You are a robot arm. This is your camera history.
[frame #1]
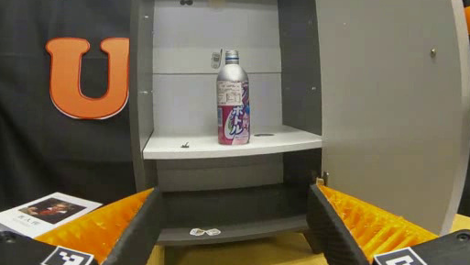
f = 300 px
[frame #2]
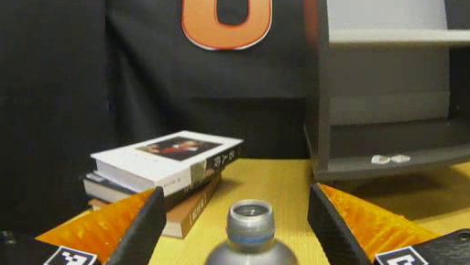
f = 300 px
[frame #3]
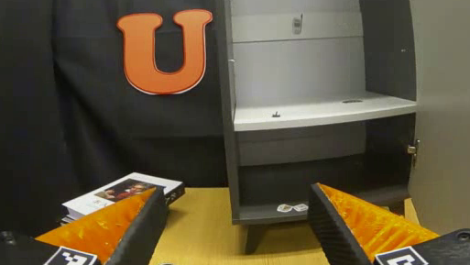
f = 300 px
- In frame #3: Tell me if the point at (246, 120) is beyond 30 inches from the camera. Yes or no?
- No.
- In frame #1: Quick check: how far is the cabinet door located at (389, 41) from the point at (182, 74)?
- 20.1 inches.
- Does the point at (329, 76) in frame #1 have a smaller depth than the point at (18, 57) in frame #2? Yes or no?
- Yes.
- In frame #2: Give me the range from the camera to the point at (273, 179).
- 25.8 inches.
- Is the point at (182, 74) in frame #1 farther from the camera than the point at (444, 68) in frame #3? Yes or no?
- Yes.
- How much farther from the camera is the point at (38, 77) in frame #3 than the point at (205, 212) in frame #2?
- 9.2 inches.
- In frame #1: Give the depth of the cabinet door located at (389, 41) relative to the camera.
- 12.0 inches.
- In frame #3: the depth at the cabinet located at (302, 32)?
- 25.5 inches.
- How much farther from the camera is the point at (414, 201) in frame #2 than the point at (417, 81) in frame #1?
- 7.6 inches.
